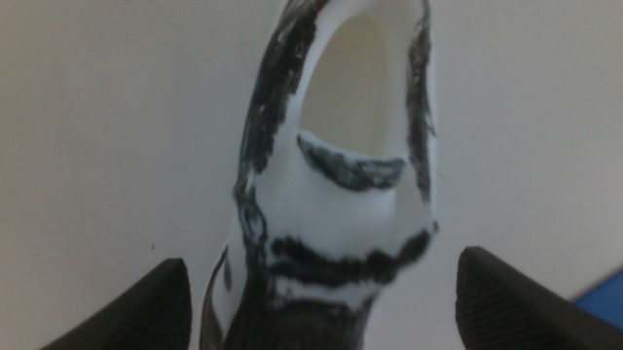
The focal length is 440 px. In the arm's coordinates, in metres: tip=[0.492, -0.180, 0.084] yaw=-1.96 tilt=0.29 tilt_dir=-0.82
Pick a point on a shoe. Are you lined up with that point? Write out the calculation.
Shoe: pixel (331, 194)
Spot straight below the gripper: (325, 289)
Offset right in the picture ≈ 0.003 m
Offset up in the picture ≈ 0.025 m
Picture right, in the arm's axes = (cos(yaw), sin(yaw)) = (cos(-1.96), sin(-1.96)) = (-0.379, -0.925)
Picture up, in the arm's axes = (-sin(yaw), cos(yaw)) = (0.925, -0.379)
Move = offset right * picture right + offset up * picture up = 0.003 * (-0.379, -0.925) + 0.025 * (0.925, -0.379) = (0.022, -0.012) m
Target = tip + move = (0.492, -0.180) + (0.022, -0.012) = (0.514, -0.192) m
Length of the move = sqrt(0.022^2 + (-0.012)^2) = 0.025 m
Lined up (within 0.02 m)? 0.025 >= 0.02, so no
